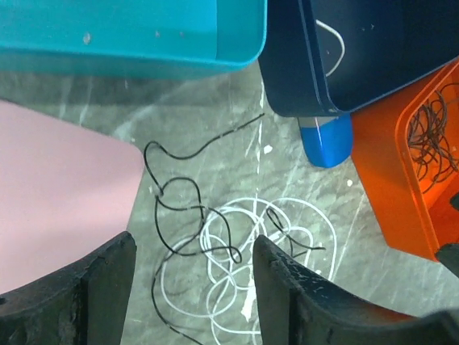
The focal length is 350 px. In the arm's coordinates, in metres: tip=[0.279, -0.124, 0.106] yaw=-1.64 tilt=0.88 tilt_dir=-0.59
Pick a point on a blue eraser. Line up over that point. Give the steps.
Blue eraser: pixel (325, 131)
Where the gripper would land: (124, 202)
Offset right in the picture ≈ 0.164 m
Offset up in the picture ≈ 0.049 m
Picture right, in the arm's axes = (cos(yaw), sin(yaw)) = (cos(-1.64), sin(-1.64)) = (-0.069, -0.998)
Picture up, in the arm's axes = (-sin(yaw), cos(yaw)) = (0.998, -0.069)
Move = offset right × picture right + offset up × picture up = 0.164 × (-0.069, -0.998) + 0.049 × (0.998, -0.069) = (0.038, -0.167) m
New position = tip + move = (0.279, -0.124) + (0.038, -0.167) = (0.317, -0.291) m
Distance to move = √(0.038² + (-0.167)²) = 0.171 m
Lined up already (within 0.02 m)? 0.171 ≥ 0.02, so no
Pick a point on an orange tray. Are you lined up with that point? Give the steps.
Orange tray: pixel (423, 225)
Where the gripper would land: (124, 202)
Offset right in the picture ≈ 0.273 m
Offset up in the picture ≈ -0.037 m
Picture right, in the arm's axes = (cos(yaw), sin(yaw)) = (cos(-1.64), sin(-1.64)) = (-0.069, -0.998)
Picture up, in the arm's axes = (-sin(yaw), cos(yaw)) = (0.998, -0.069)
Move = offset right × picture right + offset up × picture up = 0.273 × (-0.069, -0.998) + (-0.037) × (0.998, -0.069) = (-0.056, -0.270) m
New position = tip + move = (0.279, -0.124) + (-0.056, -0.270) = (0.223, -0.394) m
Distance to move = √((-0.056)² + (-0.270)²) = 0.276 m
Lined up (within 0.02 m)? 0.276 ≥ 0.02, so no
